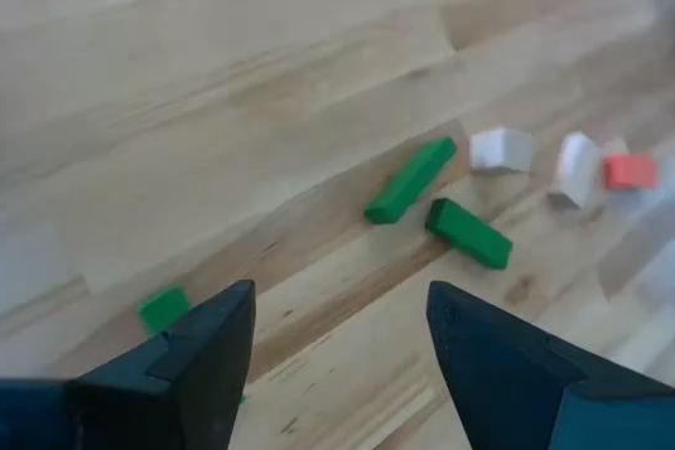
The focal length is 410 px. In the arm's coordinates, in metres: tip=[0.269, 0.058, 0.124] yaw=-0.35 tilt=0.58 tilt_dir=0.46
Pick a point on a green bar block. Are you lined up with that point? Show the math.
Green bar block: at (386, 208)
Spot straight below the gripper: (230, 276)
Gap right in the picture ≈ 0.094 m
Gap up in the picture ≈ 0.042 m
Picture right, in the arm's axes = (cos(yaw), sin(yaw)) = (cos(-0.35), sin(-0.35)) = (0.939, -0.343)
Picture up, in the arm's axes = (-sin(yaw), cos(yaw)) = (0.343, 0.939)
Move = gap right × picture right + gap up × picture up = 0.094 × (0.939, -0.343) + 0.042 × (0.343, 0.939) = (0.103, 0.007) m
New position = tip + move = (0.269, 0.058) + (0.103, 0.007) = (0.372, 0.065) m
Distance to move = √(0.103² + 0.007²) = 0.103 m
Lined up (within 0.02 m)? 0.103 ≥ 0.02, so no
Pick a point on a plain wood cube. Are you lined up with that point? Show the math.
Plain wood cube: at (501, 151)
Spot straight below the gripper: (230, 276)
Gap right in the picture ≈ 0.189 m
Gap up in the picture ≈ 0.087 m
Picture right, in the arm's axes = (cos(yaw), sin(yaw)) = (cos(-0.35), sin(-0.35)) = (0.939, -0.343)
Picture up, in the arm's axes = (-sin(yaw), cos(yaw)) = (0.343, 0.939)
Move = gap right × picture right + gap up × picture up = 0.189 × (0.939, -0.343) + 0.087 × (0.343, 0.939) = (0.207, 0.017) m
New position = tip + move = (0.269, 0.058) + (0.207, 0.017) = (0.476, 0.075) m
Distance to move = √(0.207² + 0.017²) = 0.208 m
Lined up (within 0.02 m)? 0.208 ≥ 0.02, so no
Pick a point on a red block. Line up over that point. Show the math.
Red block: at (630, 169)
Spot straight below the gripper: (230, 276)
Gap right in the picture ≈ 0.379 m
Gap up in the picture ≈ 0.094 m
Picture right, in the arm's axes = (cos(yaw), sin(yaw)) = (cos(-0.35), sin(-0.35)) = (0.939, -0.343)
Picture up, in the arm's axes = (-sin(yaw), cos(yaw)) = (0.343, 0.939)
Move = gap right × picture right + gap up × picture up = 0.379 × (0.939, -0.343) + 0.094 × (0.343, 0.939) = (0.388, -0.042) m
New position = tip + move = (0.269, 0.058) + (0.388, -0.042) = (0.657, 0.016) m
Distance to move = √(0.388² + (-0.042)²) = 0.390 m
Already lined up (within 0.02 m)? 0.390 ≥ 0.02, so no
